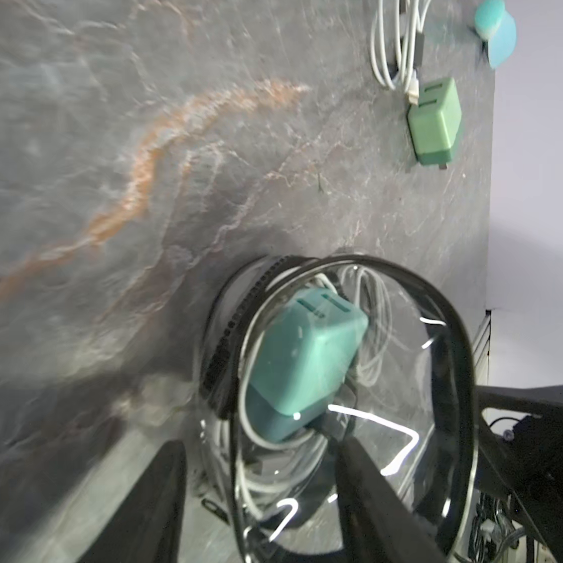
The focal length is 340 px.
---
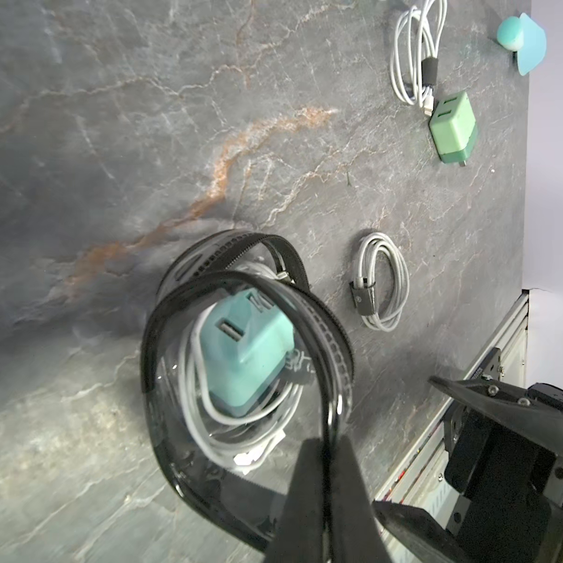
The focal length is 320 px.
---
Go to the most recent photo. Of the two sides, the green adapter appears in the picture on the right.
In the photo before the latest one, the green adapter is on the right.
